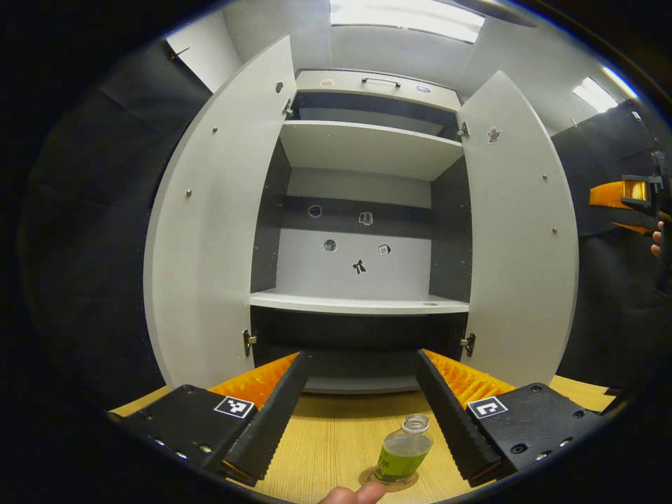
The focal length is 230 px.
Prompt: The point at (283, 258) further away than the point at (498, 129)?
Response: Yes

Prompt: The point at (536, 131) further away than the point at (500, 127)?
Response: No

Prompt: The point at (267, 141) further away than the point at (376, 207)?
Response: No

